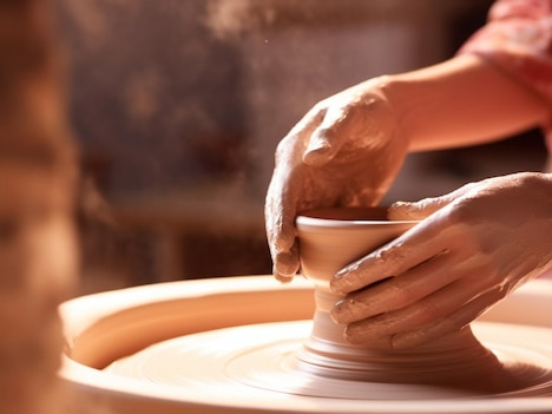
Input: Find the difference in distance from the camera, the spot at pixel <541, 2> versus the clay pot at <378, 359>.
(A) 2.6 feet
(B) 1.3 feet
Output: B
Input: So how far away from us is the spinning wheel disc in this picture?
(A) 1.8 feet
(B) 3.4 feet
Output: B
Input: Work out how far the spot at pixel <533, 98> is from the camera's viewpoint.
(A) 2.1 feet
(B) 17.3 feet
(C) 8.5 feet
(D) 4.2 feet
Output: D
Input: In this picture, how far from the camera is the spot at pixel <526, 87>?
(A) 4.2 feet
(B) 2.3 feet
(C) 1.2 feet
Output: A
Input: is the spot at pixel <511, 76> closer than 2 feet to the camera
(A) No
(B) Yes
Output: A
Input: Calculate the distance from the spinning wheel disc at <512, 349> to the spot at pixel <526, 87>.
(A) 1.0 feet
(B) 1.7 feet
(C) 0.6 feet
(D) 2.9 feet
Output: A
